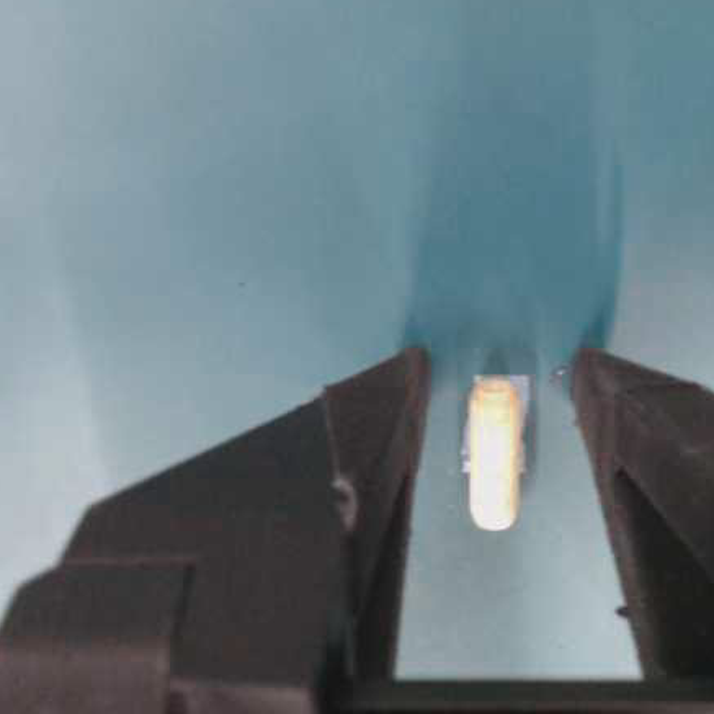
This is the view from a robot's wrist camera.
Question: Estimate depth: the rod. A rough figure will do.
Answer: About 16 cm

